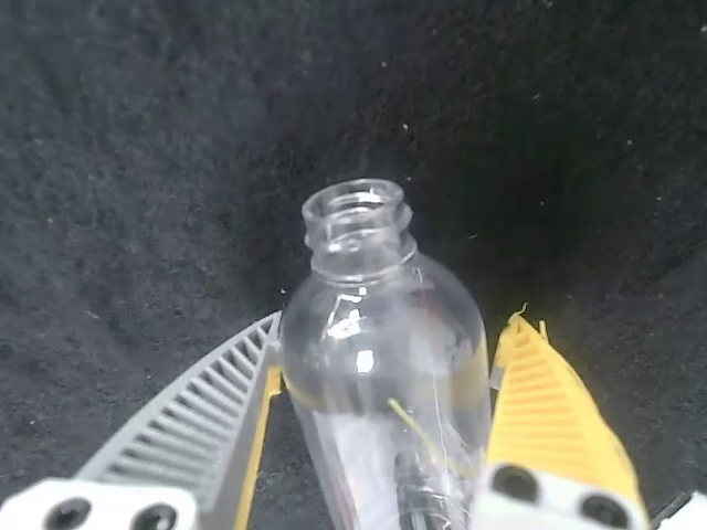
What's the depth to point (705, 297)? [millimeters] approximately 128 mm
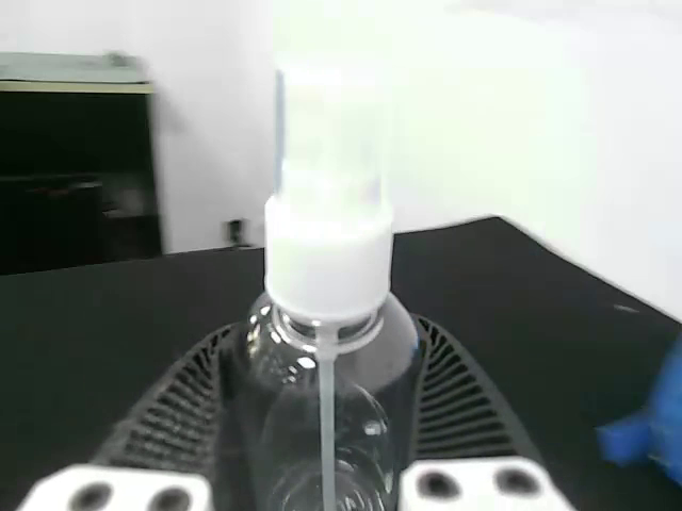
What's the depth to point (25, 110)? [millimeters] approximately 1227 mm
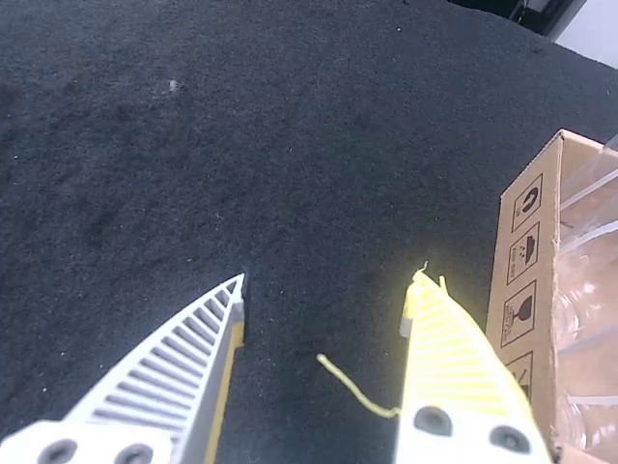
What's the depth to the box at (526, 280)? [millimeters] approximately 179 mm
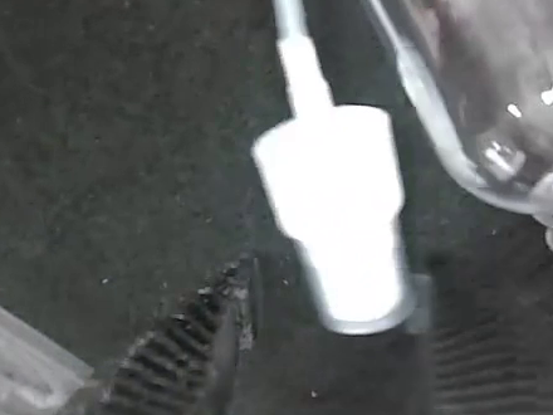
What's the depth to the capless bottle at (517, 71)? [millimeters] approximately 82 mm
